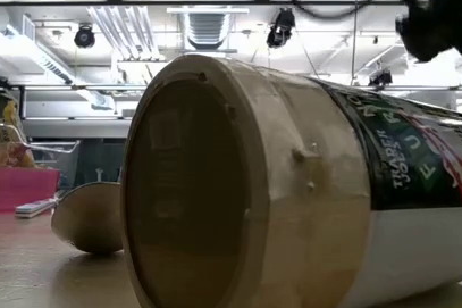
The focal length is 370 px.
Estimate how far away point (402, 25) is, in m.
0.342
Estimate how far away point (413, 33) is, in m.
0.343
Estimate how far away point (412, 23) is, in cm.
33.2
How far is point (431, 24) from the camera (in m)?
0.332
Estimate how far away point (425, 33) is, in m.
0.336
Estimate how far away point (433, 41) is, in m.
0.349
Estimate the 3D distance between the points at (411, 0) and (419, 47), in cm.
4.8
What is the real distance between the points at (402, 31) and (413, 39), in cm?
1.3
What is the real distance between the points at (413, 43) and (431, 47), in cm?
2.3
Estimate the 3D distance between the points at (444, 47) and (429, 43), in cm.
2.0
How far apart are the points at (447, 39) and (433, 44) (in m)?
0.012
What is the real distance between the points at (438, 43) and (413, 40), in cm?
3.2
